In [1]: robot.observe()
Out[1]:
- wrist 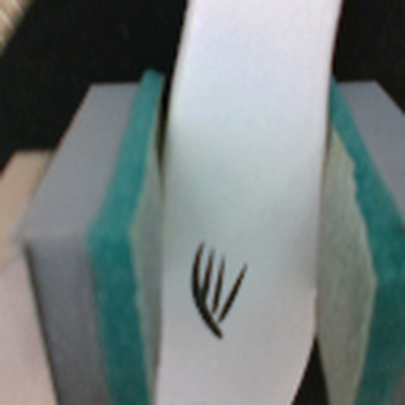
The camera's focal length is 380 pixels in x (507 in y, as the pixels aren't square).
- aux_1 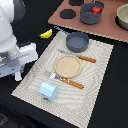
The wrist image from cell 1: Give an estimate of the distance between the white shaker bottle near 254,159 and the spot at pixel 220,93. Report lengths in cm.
roughly 1.2 cm
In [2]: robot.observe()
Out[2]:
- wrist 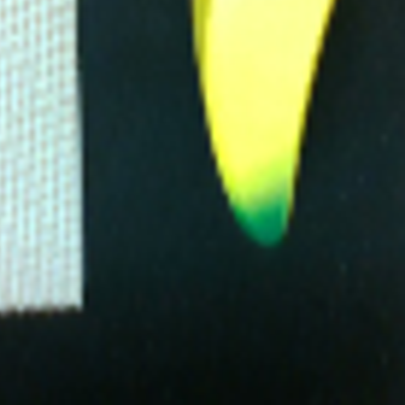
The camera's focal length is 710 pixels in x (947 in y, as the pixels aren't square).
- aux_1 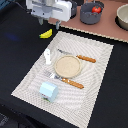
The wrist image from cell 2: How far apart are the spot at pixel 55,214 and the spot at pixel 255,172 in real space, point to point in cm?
roughly 4.1 cm
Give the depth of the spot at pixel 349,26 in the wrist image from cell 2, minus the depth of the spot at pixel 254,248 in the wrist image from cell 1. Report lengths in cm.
5.6 cm
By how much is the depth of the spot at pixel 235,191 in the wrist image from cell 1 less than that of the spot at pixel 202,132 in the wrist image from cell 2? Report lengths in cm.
6.1 cm
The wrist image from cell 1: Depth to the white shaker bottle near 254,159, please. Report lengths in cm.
roughly 7.5 cm
